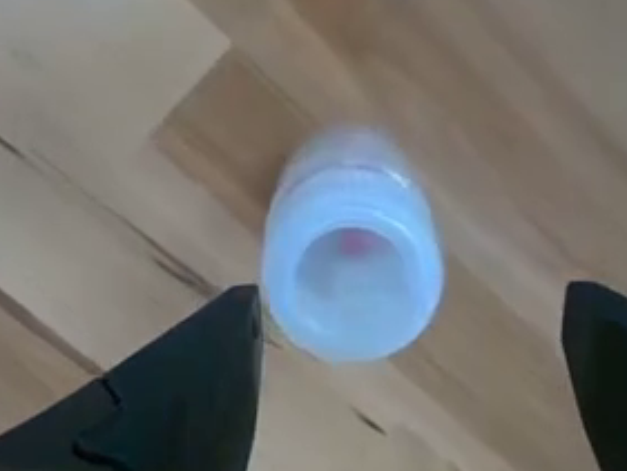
Between the upright pale bottle at 346,264 and the spot at 206,373, which is further from where the shot was taken? the upright pale bottle at 346,264
Figure out whether the spot at 56,25 or the spot at 295,226 is nearer the camera. the spot at 295,226
which of the spot at 338,202 and the spot at 456,293 does the camera see from farther away the spot at 456,293
Which has the larger depth value, the spot at 119,382 or the spot at 123,253? the spot at 123,253
what's the real distance the upright pale bottle at 346,264 to the spot at 456,293
Measure in m. ~0.074 m
what's the real distance the spot at 295,226 to the spot at 119,382
Measure in m. ~0.052 m
Any idea how far the spot at 206,373 is from the spot at 123,253, in m? ~0.116 m
